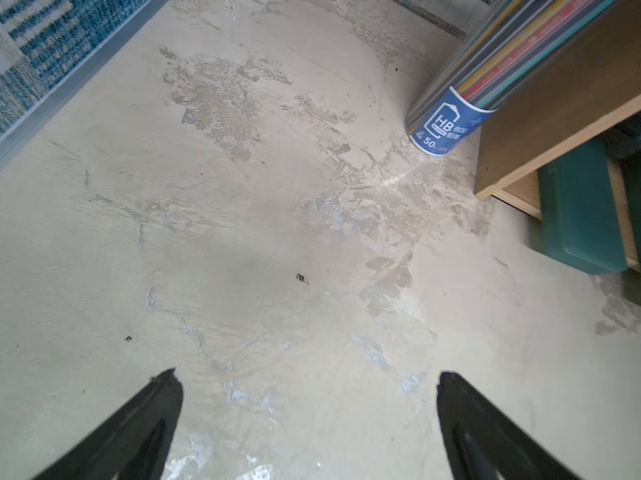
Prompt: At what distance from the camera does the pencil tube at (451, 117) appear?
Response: I'd estimate 26.9 cm.

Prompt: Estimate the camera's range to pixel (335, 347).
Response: Estimated at 22.1 cm.

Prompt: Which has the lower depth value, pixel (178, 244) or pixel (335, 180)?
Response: Pixel (178, 244) is nearer.

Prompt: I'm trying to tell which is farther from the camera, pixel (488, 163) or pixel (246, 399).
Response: Pixel (488, 163), it's more distant.

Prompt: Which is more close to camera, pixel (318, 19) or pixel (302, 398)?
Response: Going with pixel (302, 398).

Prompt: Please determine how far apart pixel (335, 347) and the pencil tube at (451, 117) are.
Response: approx 23.5 cm

